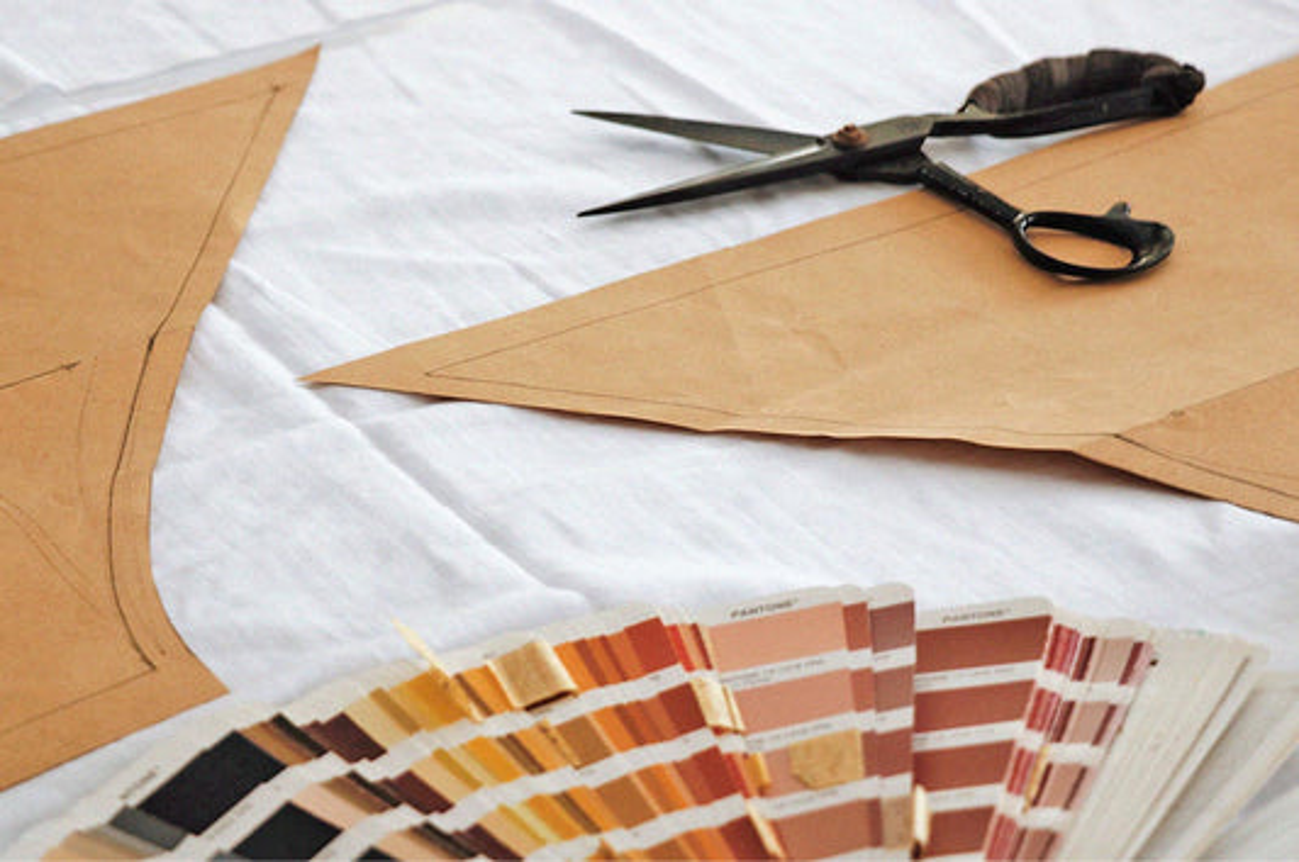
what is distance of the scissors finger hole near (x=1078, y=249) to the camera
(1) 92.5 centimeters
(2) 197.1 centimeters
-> 1
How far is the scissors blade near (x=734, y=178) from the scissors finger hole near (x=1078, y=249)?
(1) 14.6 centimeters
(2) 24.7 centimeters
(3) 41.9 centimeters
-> 1
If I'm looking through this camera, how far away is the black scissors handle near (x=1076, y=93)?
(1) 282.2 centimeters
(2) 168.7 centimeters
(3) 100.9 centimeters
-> 3
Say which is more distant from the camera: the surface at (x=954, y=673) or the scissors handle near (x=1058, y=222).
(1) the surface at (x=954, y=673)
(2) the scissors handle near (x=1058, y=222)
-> 2
